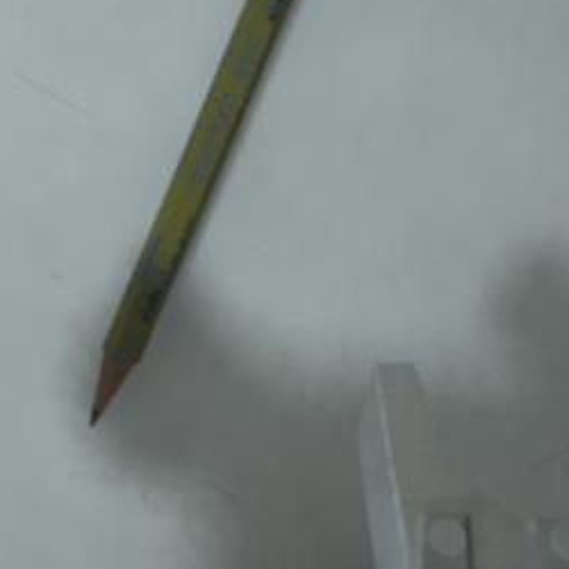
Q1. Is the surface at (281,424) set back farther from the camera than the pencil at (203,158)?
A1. yes

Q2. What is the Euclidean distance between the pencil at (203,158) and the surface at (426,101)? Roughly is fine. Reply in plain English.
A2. That's roughly 0.06 metres.

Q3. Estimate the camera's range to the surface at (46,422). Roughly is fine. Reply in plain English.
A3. The depth is 0.22 metres.

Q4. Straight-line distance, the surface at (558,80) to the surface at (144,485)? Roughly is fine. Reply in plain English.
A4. Roughly 0.14 metres.

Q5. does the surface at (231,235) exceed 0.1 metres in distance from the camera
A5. yes

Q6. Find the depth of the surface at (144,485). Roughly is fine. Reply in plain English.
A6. It's roughly 0.23 metres from the lens.

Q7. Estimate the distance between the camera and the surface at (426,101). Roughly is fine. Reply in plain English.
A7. Its depth is about 0.20 metres.

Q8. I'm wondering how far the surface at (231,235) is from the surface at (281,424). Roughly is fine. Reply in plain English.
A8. It's about 0.05 metres.

